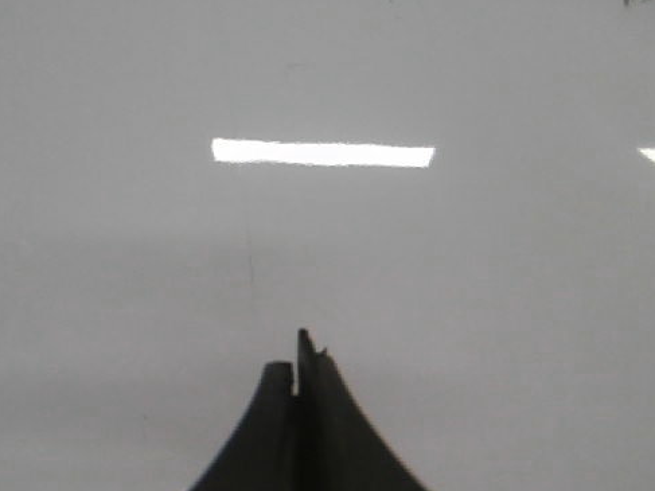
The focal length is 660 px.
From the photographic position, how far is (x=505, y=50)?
314mm

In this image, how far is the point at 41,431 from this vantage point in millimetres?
313

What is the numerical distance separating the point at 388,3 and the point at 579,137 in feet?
0.360

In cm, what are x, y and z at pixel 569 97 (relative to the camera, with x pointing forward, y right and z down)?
(31.8, 11.3, -7.0)

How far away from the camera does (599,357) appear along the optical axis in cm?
32.9

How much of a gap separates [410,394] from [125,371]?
0.137 metres

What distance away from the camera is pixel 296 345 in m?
0.316

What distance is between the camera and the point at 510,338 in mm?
325

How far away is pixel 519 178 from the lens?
1.048ft

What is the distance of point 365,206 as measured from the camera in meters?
0.314

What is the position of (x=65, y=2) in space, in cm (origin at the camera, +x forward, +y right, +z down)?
(29.4, -11.9, -11.1)

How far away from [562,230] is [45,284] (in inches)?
9.68

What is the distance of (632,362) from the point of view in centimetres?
33.1

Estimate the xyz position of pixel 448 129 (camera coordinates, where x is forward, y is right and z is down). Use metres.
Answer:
(0.315, 0.057, -0.054)

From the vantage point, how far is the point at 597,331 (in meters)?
0.328

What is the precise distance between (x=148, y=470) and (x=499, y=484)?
0.169 metres

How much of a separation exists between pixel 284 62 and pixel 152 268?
114 millimetres
